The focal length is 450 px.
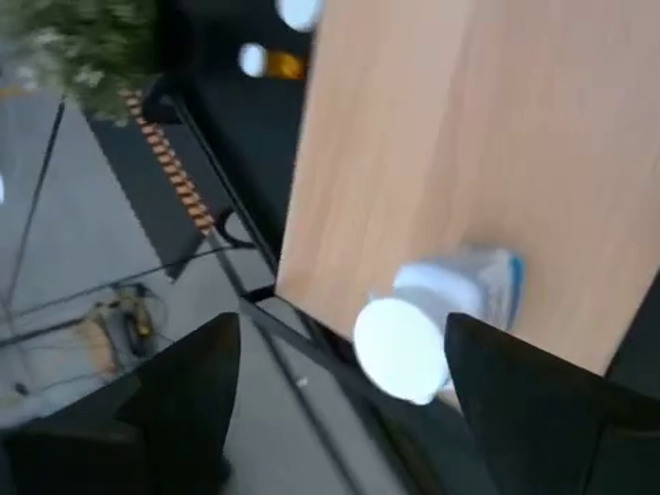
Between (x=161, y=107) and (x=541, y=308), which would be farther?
(x=161, y=107)

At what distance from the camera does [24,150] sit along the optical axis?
329.9 cm

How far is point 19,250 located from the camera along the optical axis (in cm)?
383.6

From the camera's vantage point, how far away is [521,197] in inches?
7.93

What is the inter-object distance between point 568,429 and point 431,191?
17.4 centimetres

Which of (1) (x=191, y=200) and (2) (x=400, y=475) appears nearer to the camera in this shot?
(2) (x=400, y=475)

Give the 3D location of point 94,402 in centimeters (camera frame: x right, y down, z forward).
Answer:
(-3.3, 2.2, 6.1)

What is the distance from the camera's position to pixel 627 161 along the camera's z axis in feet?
0.572

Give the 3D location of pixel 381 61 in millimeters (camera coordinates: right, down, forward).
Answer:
(26, -97, 233)

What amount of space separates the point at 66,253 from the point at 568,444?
372.5cm

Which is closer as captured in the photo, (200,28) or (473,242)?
(473,242)

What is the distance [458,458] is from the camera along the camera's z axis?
41.6cm

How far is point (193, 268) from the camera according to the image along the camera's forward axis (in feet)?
7.358

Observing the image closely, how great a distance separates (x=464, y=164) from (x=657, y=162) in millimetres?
75

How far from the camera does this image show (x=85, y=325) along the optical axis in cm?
273.3

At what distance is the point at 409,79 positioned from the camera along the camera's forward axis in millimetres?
225

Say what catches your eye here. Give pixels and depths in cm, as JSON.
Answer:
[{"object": "white bottle", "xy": [458, 294], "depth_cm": 16.3}]

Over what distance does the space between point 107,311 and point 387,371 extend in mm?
2998
